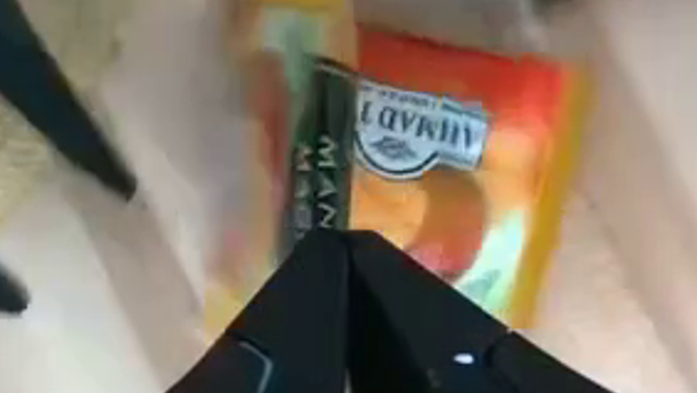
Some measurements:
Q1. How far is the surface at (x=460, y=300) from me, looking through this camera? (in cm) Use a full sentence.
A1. In camera coordinates, the surface at (x=460, y=300) has a depth of 8.7 centimeters.

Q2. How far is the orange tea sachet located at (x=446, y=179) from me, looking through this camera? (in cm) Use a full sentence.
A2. In camera coordinates, the orange tea sachet located at (x=446, y=179) has a depth of 15.4 centimeters.

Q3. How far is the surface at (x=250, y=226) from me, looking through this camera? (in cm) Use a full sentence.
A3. In camera coordinates, the surface at (x=250, y=226) has a depth of 17.5 centimeters.

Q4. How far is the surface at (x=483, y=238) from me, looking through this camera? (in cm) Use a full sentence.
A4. In camera coordinates, the surface at (x=483, y=238) has a depth of 15.6 centimeters.

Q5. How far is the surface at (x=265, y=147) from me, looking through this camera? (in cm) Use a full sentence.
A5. In camera coordinates, the surface at (x=265, y=147) has a depth of 16.5 centimeters.

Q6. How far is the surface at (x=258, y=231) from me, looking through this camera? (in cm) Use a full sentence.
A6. In camera coordinates, the surface at (x=258, y=231) has a depth of 17.4 centimeters.

